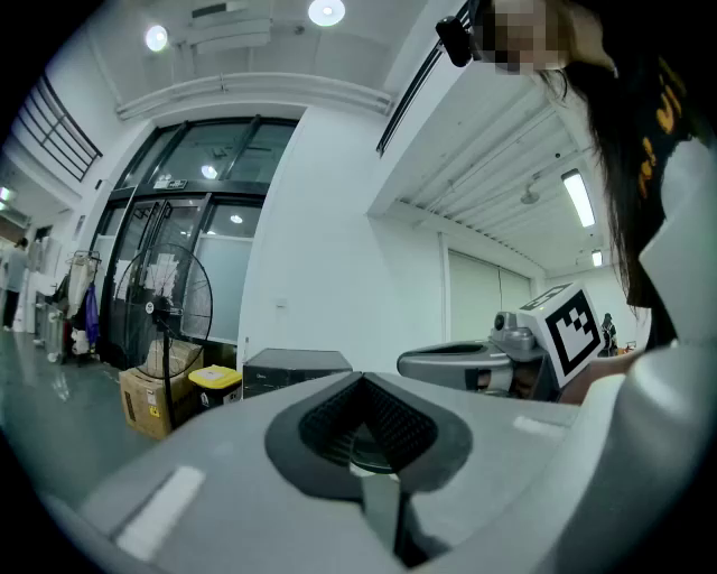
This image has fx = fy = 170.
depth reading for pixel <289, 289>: 5 ft
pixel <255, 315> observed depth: 5 ft
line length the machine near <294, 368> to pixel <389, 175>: 5 ft
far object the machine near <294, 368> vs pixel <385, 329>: pixel <385, 329>
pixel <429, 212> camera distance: 7 ft
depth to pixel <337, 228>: 6 ft
